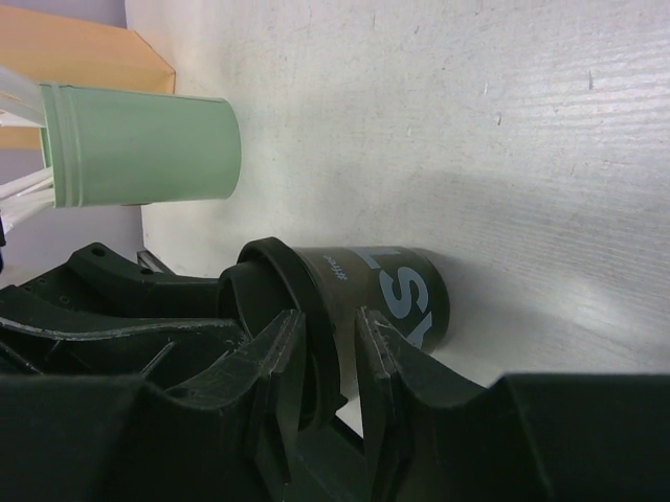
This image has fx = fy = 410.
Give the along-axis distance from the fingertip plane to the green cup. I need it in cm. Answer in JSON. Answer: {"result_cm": 20.1}
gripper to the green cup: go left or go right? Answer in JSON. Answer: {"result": "left"}
